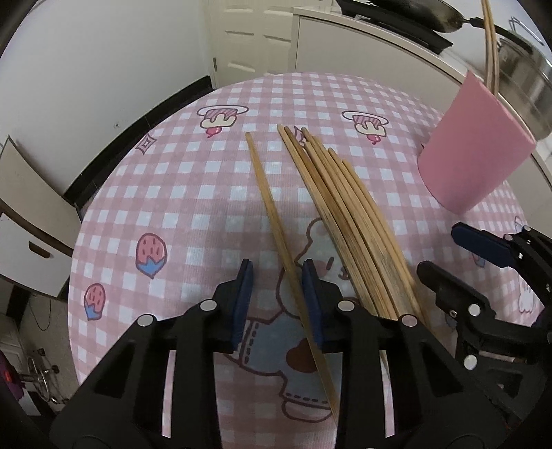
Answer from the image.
hey which is further back, pixel (147,140) or pixel (407,284)
(A) pixel (147,140) (B) pixel (407,284)
A
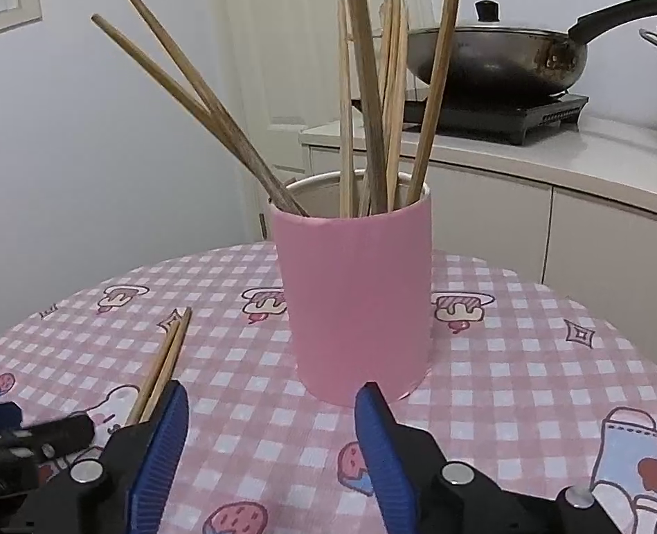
hey which is further back, pixel (222,242) or pixel (488,522)
(A) pixel (222,242) (B) pixel (488,522)
A
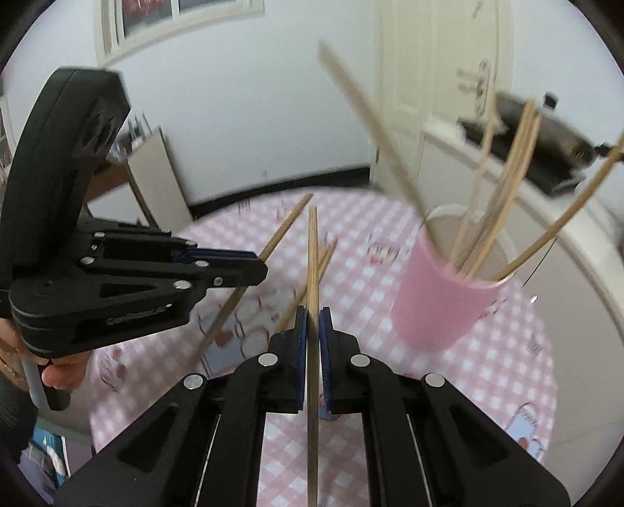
hey which is further back, pixel (199,305) or pixel (179,287)
(A) pixel (199,305) (B) pixel (179,287)
A
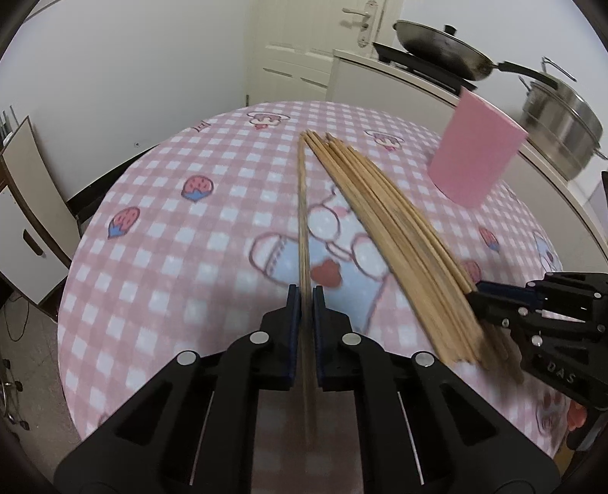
hey which is further back, pixel (194,353) or pixel (421,117)
(A) pixel (194,353) (B) pixel (421,117)
B
